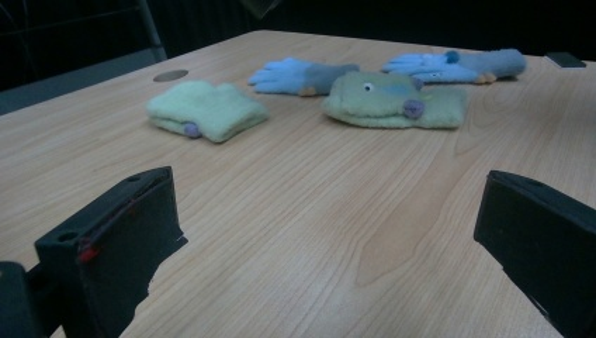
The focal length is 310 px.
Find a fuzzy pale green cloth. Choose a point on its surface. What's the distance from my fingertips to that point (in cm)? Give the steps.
Where the fingertips would meet: pixel (324, 189), depth ≈ 11.4 cm
Fuzzy pale green cloth: pixel (376, 100), depth ≈ 24.8 cm
Forward = object depth - fingertip depth = 24.8 - 11.4 = 13.4 cm
Right of the fingertips ≈ 5.4 cm
Down from the fingertips ≈ -6.3 cm
Straight-line distance = sqrt(forward^2 + right^2 + down^2) = sqrt(13.4^2 + 5.4^2 + (-6.3)^2) = 15.8 cm
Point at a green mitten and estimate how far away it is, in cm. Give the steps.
Position in the image: (200, 109)
Edge pixels: (148, 105), (267, 117)
Apparent size = sqrt((267 - 148)^2 + (117 - 105)^2) = 120 px
True size ≈ 11.5 cm
Depth = focal length * true size / apparent size = 310 * 11.5 / 120 = 29.7 cm
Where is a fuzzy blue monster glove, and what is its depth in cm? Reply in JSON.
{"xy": [450, 66], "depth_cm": 32.4}
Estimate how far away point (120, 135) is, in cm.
29.7
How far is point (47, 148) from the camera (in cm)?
29.2
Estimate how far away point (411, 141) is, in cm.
23.7
